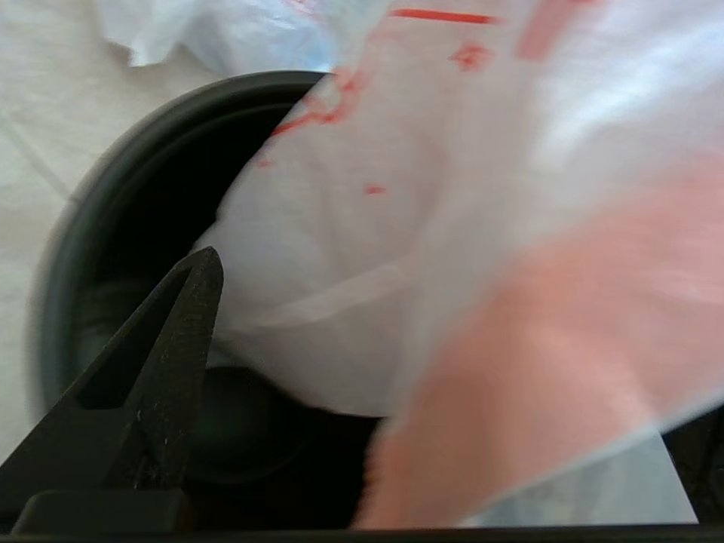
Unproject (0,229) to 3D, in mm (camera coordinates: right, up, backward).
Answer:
(-290, 33, -390)

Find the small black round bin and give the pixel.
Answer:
[105,227]

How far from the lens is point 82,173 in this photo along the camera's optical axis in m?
0.431

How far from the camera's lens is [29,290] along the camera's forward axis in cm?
39.1

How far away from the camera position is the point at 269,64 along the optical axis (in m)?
0.469

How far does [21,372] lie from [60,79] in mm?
261

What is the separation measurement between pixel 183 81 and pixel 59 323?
1.295ft

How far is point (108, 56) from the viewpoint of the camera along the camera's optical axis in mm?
470

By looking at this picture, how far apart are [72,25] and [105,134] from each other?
11.3 cm

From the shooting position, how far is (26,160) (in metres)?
0.412

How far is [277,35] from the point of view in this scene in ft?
1.548

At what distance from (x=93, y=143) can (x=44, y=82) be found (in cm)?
6.6

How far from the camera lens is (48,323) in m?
0.162

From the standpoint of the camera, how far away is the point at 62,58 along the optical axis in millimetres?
448

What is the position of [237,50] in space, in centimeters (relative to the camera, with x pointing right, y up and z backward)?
(-11.5, 20.4, -45.3)
